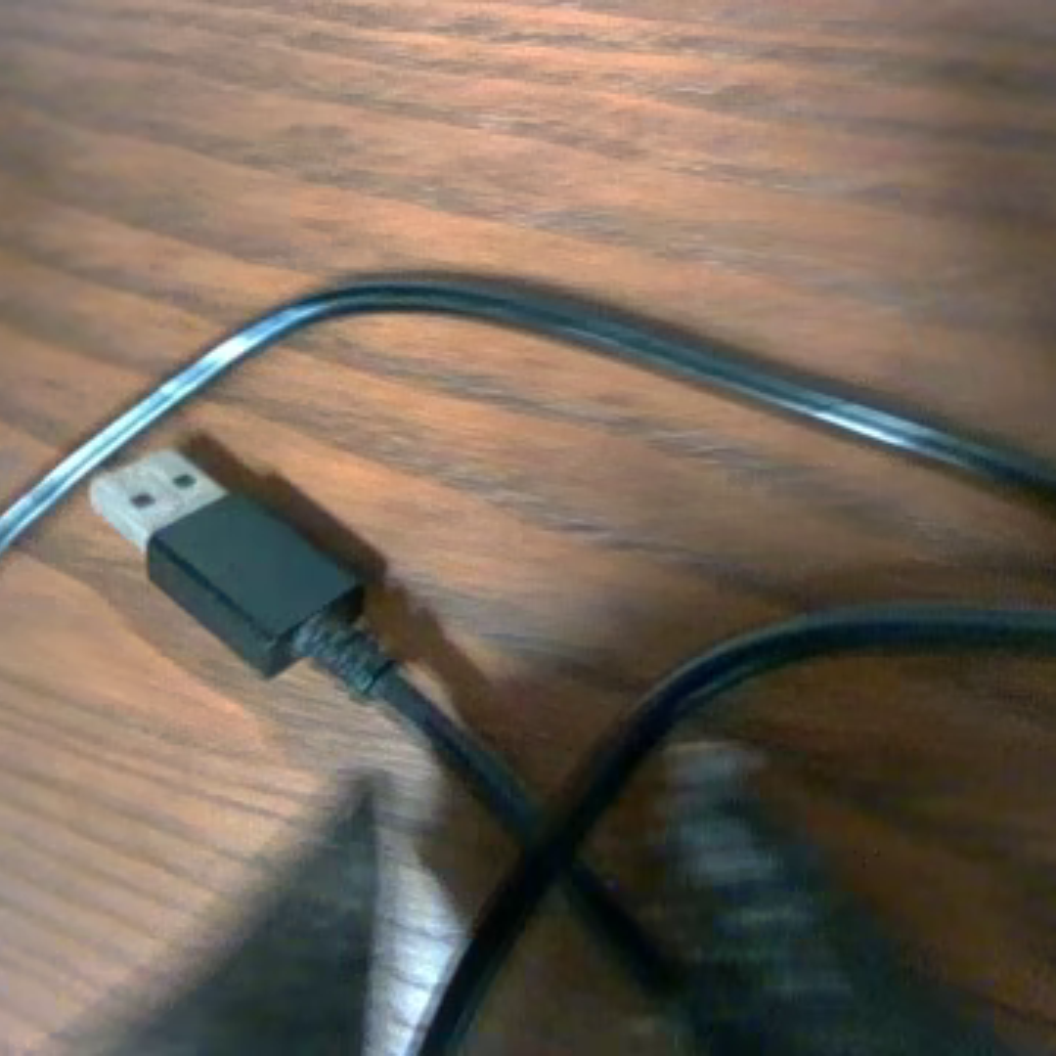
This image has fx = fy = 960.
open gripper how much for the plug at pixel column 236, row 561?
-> 15 mm
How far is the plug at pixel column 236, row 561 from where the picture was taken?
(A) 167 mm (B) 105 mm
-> B
